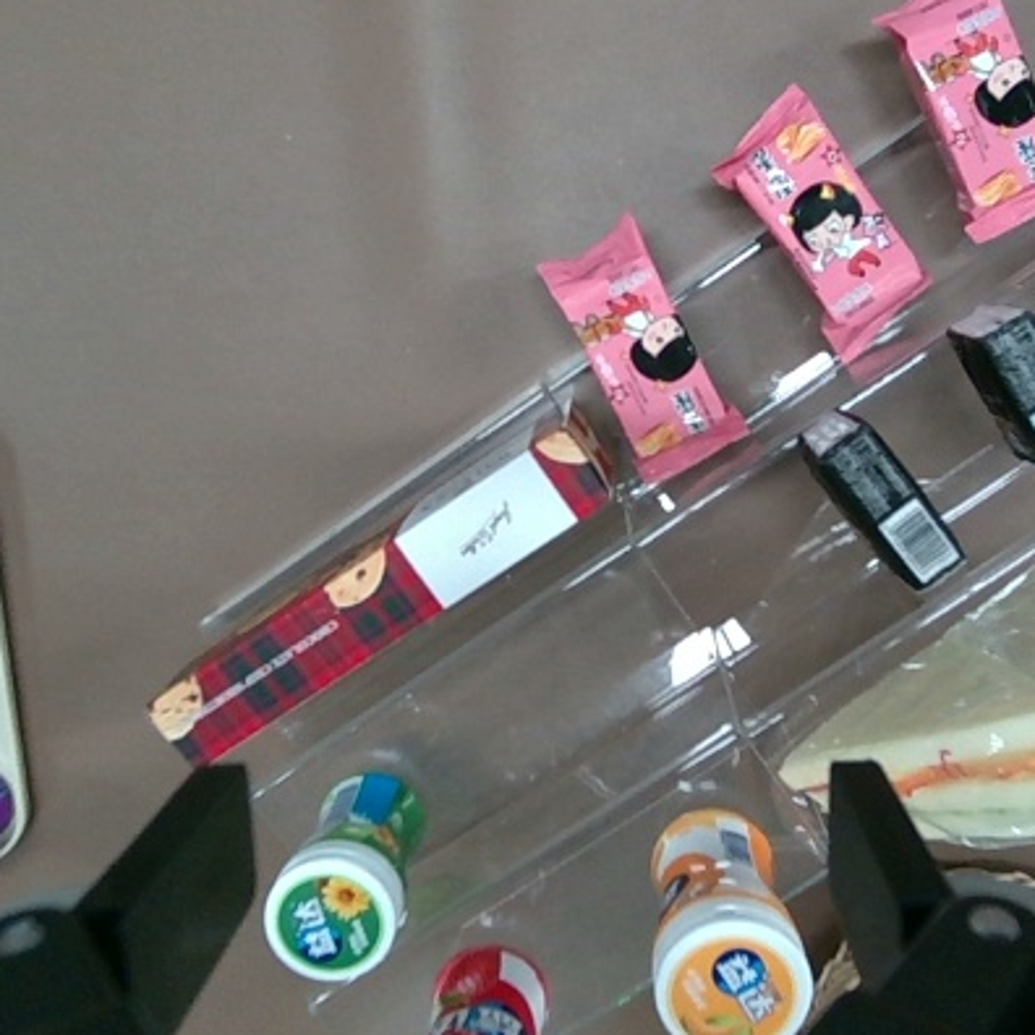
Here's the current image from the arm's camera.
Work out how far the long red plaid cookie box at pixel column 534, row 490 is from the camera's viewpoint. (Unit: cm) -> It's about 44.7 cm away.
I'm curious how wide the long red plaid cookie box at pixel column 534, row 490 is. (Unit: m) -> Just about 0.045 m.
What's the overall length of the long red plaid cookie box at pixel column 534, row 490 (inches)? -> That's around 9.6 in.
